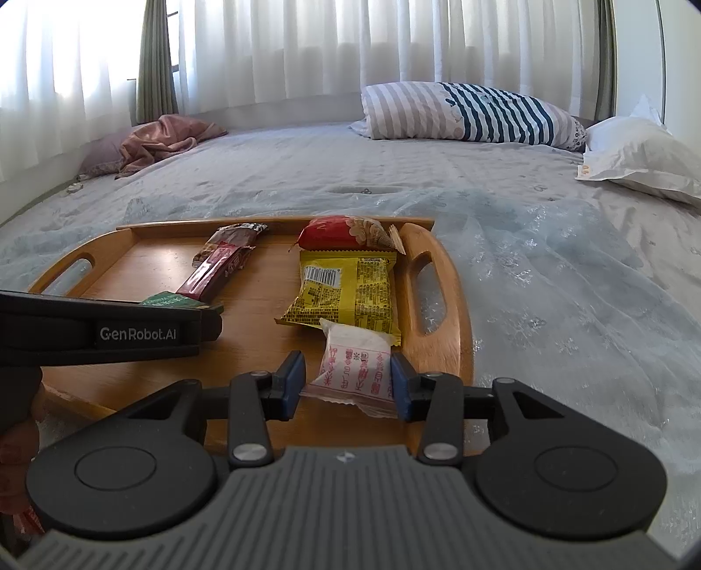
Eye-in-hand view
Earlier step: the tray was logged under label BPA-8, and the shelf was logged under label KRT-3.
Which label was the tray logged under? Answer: BPA-8
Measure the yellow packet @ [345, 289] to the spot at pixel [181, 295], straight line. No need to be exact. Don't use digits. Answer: eleven centimetres
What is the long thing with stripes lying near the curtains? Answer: A pillow
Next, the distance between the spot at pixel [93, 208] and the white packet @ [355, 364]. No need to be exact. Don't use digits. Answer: seventy-two centimetres
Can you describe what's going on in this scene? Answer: A black gripper is holding a small packet over a wooden tray that has several other wrapped packets on it. The tray rests on a large surface covered with pale, patterned fabric, with a striped pillow and some bundled cloth further back. Light curtains hang along the far side of the room.
